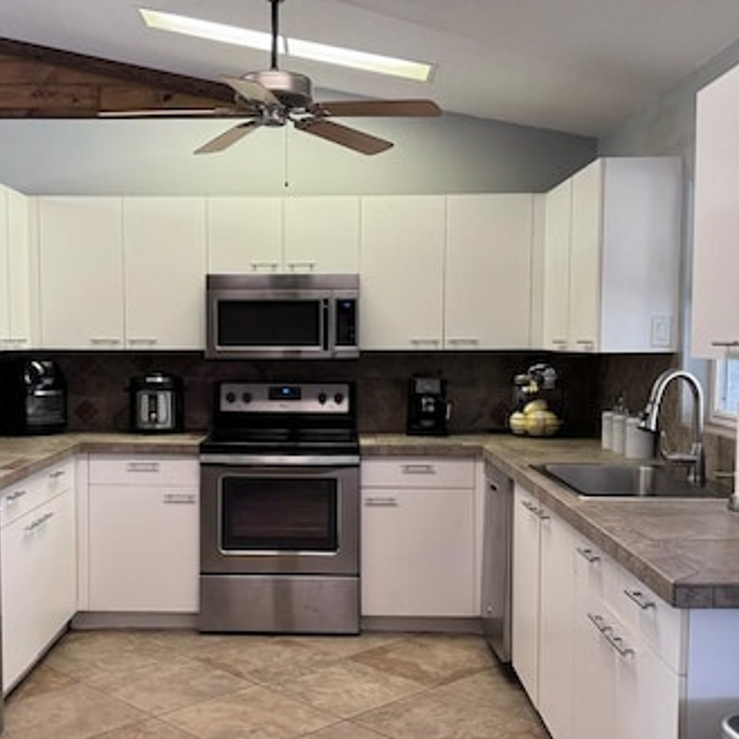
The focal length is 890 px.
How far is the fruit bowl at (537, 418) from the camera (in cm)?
443.8
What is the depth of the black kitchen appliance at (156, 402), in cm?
455.9
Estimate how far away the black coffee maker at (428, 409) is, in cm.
452.7
